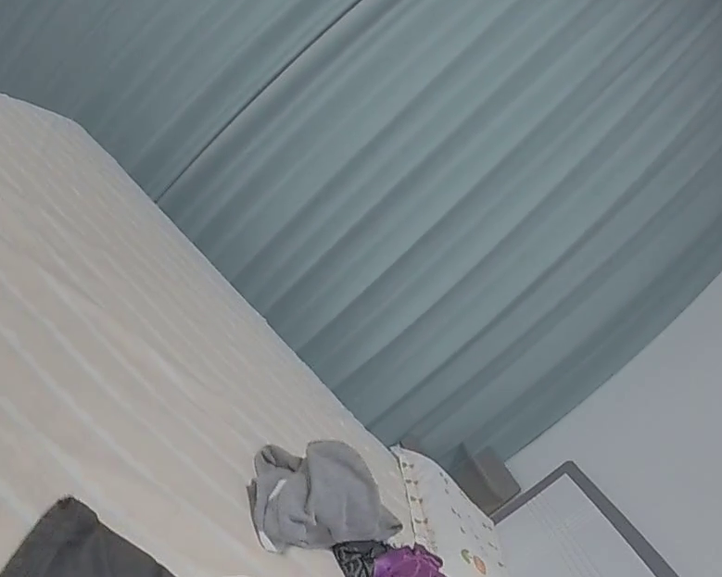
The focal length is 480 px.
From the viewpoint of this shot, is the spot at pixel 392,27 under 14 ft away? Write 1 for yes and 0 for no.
1

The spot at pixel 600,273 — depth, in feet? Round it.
about 6 ft

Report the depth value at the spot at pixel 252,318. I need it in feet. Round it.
about 4 ft

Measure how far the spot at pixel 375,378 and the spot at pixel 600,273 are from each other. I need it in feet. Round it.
about 3 ft

